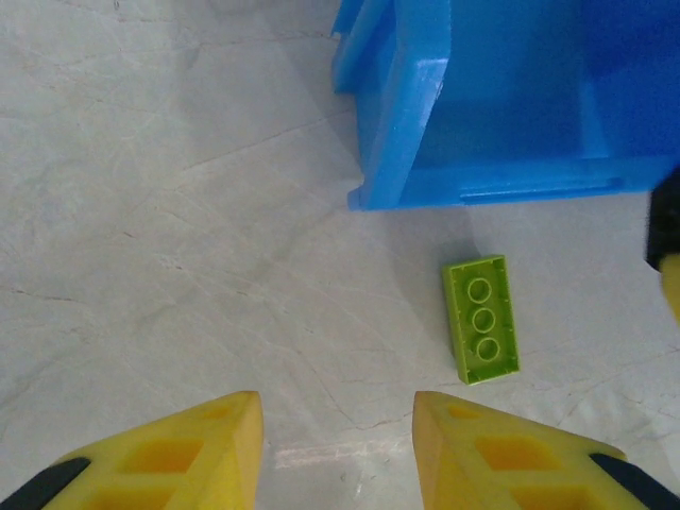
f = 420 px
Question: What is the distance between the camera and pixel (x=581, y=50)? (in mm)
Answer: 224 millimetres.

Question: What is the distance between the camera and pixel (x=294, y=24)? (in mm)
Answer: 202 millimetres.

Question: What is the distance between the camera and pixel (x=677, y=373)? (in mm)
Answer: 254 millimetres.

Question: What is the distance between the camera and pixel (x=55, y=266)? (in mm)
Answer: 192 millimetres.

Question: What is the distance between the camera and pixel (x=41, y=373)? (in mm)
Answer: 194 millimetres.

